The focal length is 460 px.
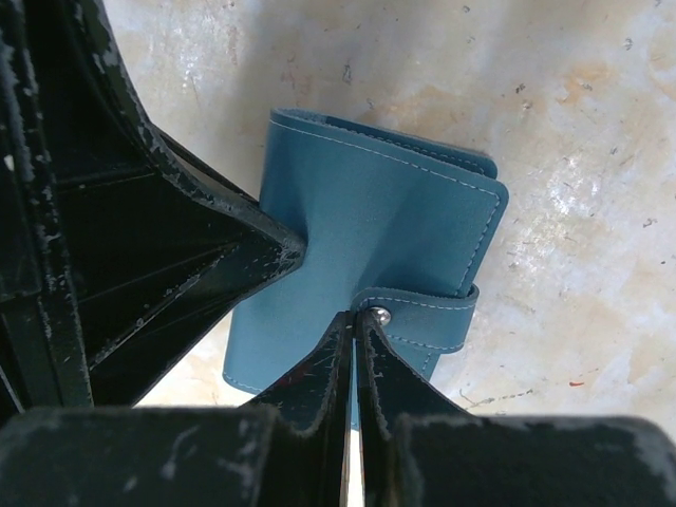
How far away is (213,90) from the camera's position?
0.158 m

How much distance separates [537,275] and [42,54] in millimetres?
147

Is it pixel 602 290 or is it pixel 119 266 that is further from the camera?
pixel 602 290

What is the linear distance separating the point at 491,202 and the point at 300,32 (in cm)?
8.0

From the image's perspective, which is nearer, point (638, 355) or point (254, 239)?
point (254, 239)

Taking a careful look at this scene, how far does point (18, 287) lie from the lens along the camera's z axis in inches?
2.54

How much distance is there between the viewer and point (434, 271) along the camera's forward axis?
0.469ft

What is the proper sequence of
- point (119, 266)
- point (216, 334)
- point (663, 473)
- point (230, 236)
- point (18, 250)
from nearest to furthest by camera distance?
point (663, 473)
point (18, 250)
point (119, 266)
point (230, 236)
point (216, 334)

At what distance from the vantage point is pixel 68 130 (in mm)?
65

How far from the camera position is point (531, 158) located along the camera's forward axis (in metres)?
0.143

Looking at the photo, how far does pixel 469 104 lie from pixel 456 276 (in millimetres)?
54

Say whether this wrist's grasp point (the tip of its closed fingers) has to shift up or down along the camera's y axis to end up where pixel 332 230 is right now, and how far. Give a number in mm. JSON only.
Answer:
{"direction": "up", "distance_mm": 29}

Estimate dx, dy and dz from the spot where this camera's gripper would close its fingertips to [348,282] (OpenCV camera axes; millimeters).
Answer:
(-2, -12, 4)

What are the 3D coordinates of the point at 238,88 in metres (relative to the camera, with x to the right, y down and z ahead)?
(-0.033, -0.056, 0.156)

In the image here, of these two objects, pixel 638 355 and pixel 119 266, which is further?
pixel 638 355

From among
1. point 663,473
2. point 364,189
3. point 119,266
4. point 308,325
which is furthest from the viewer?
point 308,325

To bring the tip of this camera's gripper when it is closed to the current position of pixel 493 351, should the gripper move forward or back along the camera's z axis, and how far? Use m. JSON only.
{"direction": "forward", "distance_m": 0.020}

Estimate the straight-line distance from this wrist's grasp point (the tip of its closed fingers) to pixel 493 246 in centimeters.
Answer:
5.4

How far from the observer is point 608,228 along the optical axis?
0.145m

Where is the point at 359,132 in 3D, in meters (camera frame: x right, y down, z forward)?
(0.007, -0.039, 0.149)

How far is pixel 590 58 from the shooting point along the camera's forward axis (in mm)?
130

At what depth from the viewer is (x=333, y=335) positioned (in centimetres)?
11.8

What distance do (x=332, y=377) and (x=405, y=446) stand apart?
5.9cm

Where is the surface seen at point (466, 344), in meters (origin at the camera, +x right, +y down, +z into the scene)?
(0.049, 0.035, 0.170)

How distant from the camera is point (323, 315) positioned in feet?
0.528

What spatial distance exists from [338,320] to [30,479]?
0.103m

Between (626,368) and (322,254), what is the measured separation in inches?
4.66
